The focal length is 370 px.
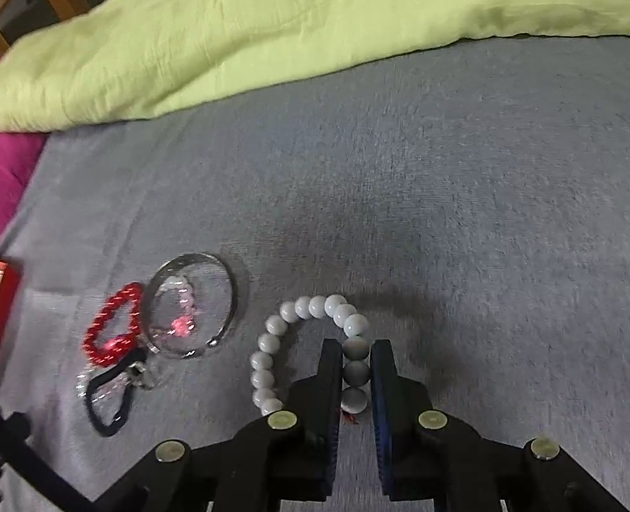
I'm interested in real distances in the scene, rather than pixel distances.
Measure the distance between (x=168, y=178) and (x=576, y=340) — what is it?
0.992 ft

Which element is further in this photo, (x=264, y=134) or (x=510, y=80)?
(x=264, y=134)

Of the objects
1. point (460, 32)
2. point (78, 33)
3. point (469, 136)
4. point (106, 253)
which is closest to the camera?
point (469, 136)

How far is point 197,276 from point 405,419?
0.553ft

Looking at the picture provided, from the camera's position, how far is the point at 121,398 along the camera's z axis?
0.19m

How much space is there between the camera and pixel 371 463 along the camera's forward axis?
0.425 ft

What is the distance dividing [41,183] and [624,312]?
0.63 meters

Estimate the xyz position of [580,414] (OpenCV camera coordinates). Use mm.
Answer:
(105, 65, 108)

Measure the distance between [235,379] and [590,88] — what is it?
29.6 centimetres

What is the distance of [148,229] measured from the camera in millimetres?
259

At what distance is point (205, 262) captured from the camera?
218 mm

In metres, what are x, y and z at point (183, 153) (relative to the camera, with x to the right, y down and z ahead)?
(-0.116, -0.089, 0.296)

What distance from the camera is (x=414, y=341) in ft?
0.49

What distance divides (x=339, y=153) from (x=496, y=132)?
99 mm

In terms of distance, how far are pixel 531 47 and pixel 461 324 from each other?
0.796 ft

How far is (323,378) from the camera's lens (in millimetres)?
98

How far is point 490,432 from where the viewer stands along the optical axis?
11.9cm

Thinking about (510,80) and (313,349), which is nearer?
(313,349)

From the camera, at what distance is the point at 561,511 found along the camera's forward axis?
4.0cm

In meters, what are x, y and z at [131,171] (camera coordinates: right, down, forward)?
(-0.182, -0.082, 0.320)

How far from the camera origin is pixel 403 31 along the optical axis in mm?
250

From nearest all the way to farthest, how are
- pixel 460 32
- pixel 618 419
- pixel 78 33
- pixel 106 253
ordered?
pixel 618 419 → pixel 460 32 → pixel 106 253 → pixel 78 33

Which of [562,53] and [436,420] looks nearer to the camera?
[436,420]
